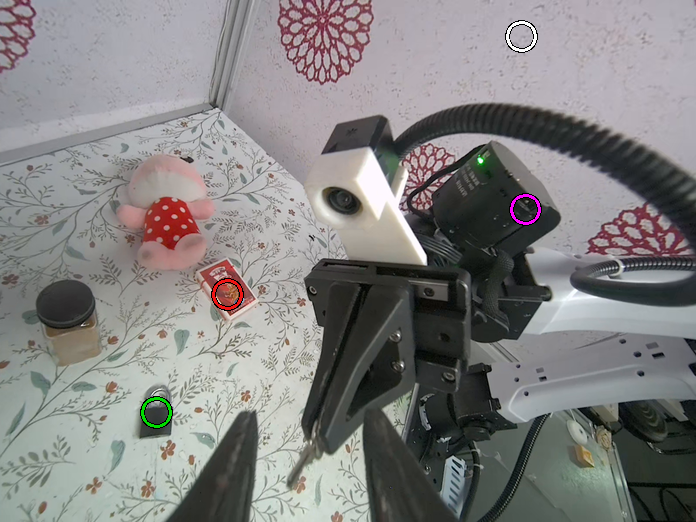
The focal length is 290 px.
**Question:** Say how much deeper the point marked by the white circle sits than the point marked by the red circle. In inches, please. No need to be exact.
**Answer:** Depth difference is 3 inches.

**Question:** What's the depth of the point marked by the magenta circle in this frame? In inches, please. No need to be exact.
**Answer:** Roughly 8 inches from the viewpoint.

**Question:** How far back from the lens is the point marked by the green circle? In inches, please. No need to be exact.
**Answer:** 12 inches from the camera.

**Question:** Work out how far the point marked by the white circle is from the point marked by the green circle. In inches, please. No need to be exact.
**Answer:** Somewhere around 28 inches.

